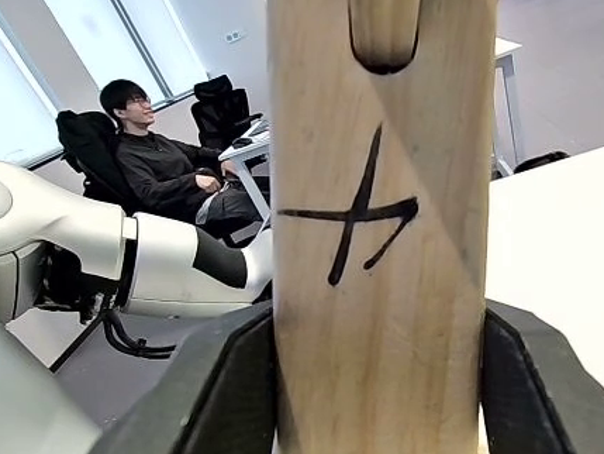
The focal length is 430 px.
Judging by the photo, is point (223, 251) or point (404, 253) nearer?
point (404, 253)

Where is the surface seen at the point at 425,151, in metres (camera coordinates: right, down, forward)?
(0.022, -0.014, 0.077)

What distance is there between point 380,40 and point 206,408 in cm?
6.6

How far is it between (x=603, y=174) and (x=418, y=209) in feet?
2.163

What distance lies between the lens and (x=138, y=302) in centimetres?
32.6

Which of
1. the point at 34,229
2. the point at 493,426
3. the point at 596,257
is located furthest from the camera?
the point at 596,257

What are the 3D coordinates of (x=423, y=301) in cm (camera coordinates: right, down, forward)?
(2.3, 1.4, 7.9)

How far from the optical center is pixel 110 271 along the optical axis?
31.8 cm

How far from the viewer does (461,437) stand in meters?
0.079

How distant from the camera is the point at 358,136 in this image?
3.14 inches

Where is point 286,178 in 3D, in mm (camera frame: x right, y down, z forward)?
(-3, -9, 87)

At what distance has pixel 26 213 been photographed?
0.306 metres

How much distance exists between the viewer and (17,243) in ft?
0.989

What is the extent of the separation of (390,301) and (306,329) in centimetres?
1.8

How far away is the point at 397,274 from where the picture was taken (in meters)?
0.079

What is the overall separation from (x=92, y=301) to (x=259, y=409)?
28.5cm

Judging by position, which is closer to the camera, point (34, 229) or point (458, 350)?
point (458, 350)

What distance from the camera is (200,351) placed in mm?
76

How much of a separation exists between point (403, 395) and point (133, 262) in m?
0.278

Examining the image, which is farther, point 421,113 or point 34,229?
point 34,229

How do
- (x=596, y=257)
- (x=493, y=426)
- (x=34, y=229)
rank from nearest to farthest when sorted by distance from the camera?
(x=493, y=426), (x=34, y=229), (x=596, y=257)

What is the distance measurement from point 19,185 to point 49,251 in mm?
45

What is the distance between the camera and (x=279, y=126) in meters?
0.087
